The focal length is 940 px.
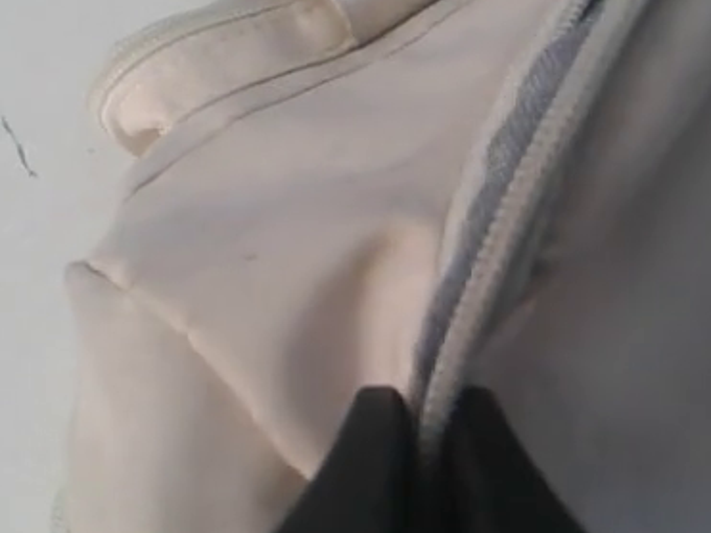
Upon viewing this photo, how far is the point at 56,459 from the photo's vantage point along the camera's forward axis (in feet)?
1.091

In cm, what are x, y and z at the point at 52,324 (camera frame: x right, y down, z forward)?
(-10.7, 2.0, 34.4)

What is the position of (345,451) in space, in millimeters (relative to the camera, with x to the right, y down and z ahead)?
(-1, 19, 100)

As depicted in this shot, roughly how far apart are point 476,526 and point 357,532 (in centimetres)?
1.1

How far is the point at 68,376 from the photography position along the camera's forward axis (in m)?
0.339

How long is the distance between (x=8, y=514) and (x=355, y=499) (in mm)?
271

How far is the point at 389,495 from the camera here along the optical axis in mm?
91

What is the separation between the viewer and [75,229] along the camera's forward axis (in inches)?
13.97

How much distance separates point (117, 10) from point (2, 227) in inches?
3.79

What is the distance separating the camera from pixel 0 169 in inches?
14.21

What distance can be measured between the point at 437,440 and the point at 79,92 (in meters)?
0.300

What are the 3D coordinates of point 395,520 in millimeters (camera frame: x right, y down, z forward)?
(4, 23, 89)

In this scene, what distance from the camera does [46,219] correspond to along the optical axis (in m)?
0.356

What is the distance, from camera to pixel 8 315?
347mm

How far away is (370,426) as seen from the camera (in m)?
0.104

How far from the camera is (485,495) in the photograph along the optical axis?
90mm
